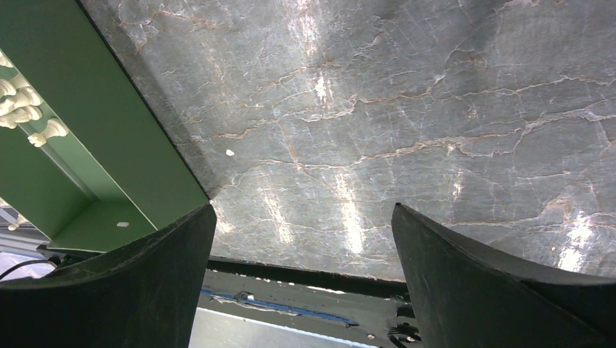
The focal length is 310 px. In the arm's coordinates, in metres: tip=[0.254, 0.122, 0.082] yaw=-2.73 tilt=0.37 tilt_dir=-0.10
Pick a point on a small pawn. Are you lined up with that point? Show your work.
Small pawn: pixel (37, 137)
Going straight down, the gripper lands at: (339, 131)
Offset right in the picture ≈ -0.261 m
Offset up in the picture ≈ -0.039 m
Picture right, in the arm's axes = (cos(yaw), sin(yaw)) = (cos(-2.73), sin(-2.73)) = (-0.916, -0.400)
Picture up, in the arm's axes = (-sin(yaw), cos(yaw)) = (0.400, -0.916)
Move = offset right · picture right + offset up · picture up = -0.261 · (-0.916, -0.400) + (-0.039) · (0.400, -0.916) = (0.223, 0.140) m
New position = tip + move = (0.254, 0.122) + (0.223, 0.140) = (0.477, 0.262) m
Length of the move = √(0.223² + 0.140²) = 0.263 m
Lined up (within 0.02 m)? 0.263 ≥ 0.02, so no
